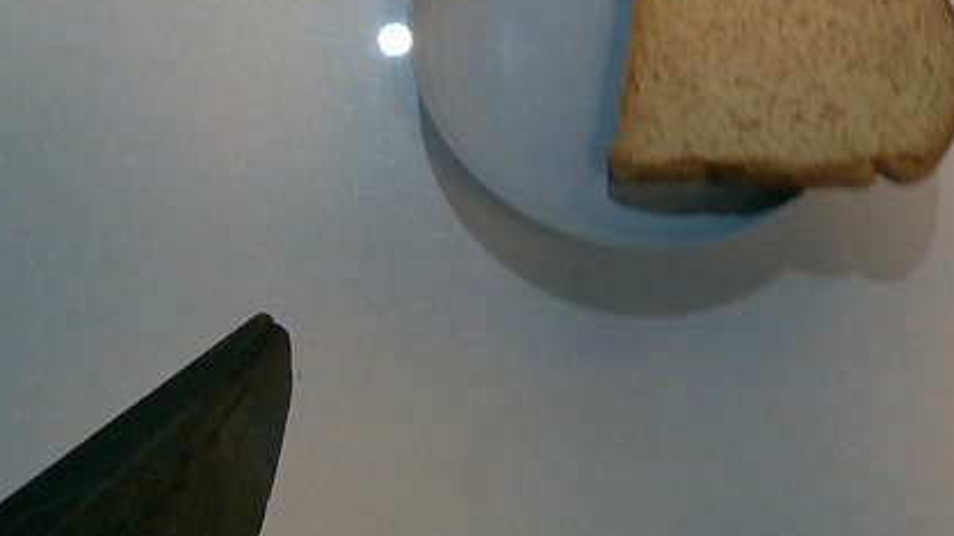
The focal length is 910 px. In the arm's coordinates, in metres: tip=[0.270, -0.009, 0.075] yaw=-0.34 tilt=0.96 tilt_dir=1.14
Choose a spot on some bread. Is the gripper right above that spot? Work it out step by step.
Bread: at (788, 67)
Where the gripper would land: (496, 511)
Gap right in the image ≈ 0.108 m
Gap up in the image ≈ 0.170 m
Image right, in the arm's axes = (cos(yaw), sin(yaw)) = (cos(-0.34), sin(-0.34)) = (0.943, -0.333)
Image up, in the arm's axes = (-sin(yaw), cos(yaw)) = (0.333, 0.943)
Move = gap right × image right + gap up × image up = 0.108 × (0.943, -0.333) + 0.170 × (0.333, 0.943) = (0.158, 0.124) m
New position = tip + move = (0.270, -0.009) + (0.158, 0.124) = (0.428, 0.115) m
Distance to move = √(0.158² + 0.124²) = 0.201 m
Lined up (within 0.02 m)? 0.201 ≥ 0.02, so no
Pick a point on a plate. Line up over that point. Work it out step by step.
Plate: at (512, 23)
Where the gripper would land: (496, 511)
Gap right in the image ≈ -0.004 m
Gap up in the image ≈ 0.200 m
Image right, in the arm's axes = (cos(yaw), sin(yaw)) = (cos(-0.34), sin(-0.34)) = (0.943, -0.333)
Image up, in the arm's axes = (-sin(yaw), cos(yaw)) = (0.333, 0.943)
Move = gap right × image right + gap up × image up = -0.004 × (0.943, -0.333) + 0.200 × (0.333, 0.943) = (0.063, 0.190) m
New position = tip + move = (0.270, -0.009) + (0.063, 0.190) = (0.333, 0.181) m
Distance to move = √(0.063² + 0.190²) = 0.200 m
Lined up to begin with (within 0.02 m)? 0.200 ≥ 0.02, so no
